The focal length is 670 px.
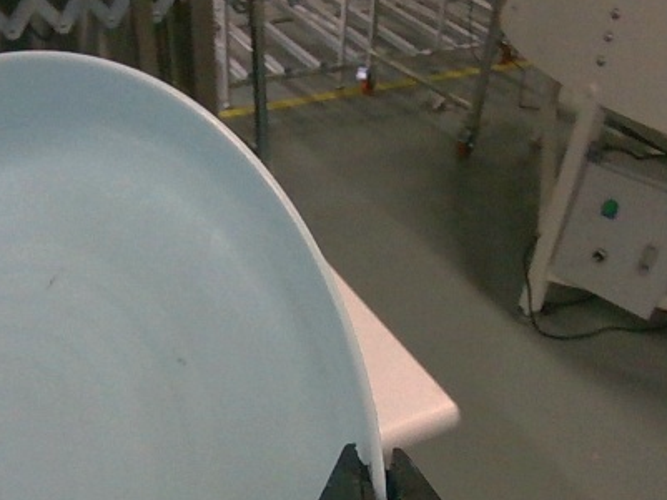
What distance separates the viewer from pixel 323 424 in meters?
0.103

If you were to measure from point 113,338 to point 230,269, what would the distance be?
0.099 ft

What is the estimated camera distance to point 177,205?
0.134 meters

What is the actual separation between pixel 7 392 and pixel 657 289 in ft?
5.353

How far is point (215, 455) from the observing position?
11.6cm

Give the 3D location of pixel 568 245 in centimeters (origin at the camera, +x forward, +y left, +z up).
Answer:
(164.8, -56.9, 0.9)

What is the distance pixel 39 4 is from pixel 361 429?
1.741m

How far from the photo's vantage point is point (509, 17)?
1767mm

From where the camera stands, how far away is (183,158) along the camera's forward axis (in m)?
0.133

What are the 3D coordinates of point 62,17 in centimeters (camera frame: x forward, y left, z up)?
(162.2, 64.8, 55.3)

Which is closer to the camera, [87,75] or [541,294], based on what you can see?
[87,75]

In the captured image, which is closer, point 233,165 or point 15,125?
point 233,165

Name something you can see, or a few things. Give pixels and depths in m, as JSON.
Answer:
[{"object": "blue tray", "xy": [50, 401], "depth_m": 0.134}]

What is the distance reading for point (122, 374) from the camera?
131 mm

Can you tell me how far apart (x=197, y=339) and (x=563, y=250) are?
164.2 cm

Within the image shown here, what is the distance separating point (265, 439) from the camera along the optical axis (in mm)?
108

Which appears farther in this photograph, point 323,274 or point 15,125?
point 15,125

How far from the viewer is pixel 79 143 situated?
0.146 metres
